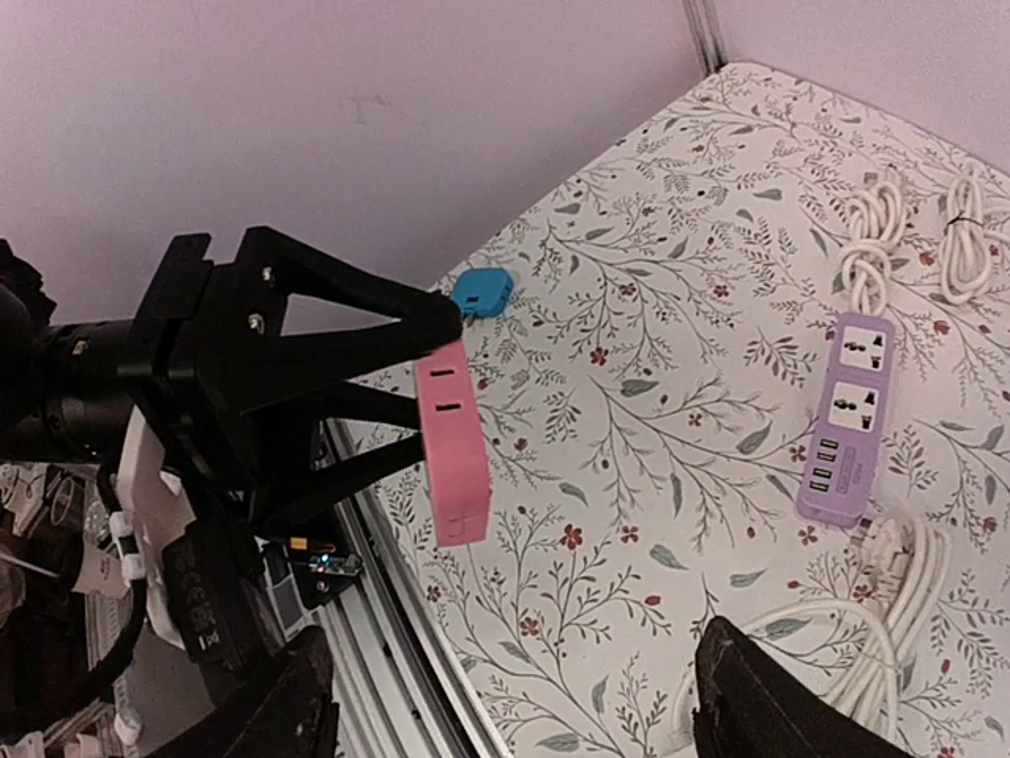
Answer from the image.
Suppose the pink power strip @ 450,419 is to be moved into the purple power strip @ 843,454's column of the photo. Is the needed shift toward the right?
yes
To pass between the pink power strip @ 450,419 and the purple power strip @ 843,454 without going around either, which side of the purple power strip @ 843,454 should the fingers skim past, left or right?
left
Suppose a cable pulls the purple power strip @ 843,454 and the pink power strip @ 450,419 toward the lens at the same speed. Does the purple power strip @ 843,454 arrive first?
no
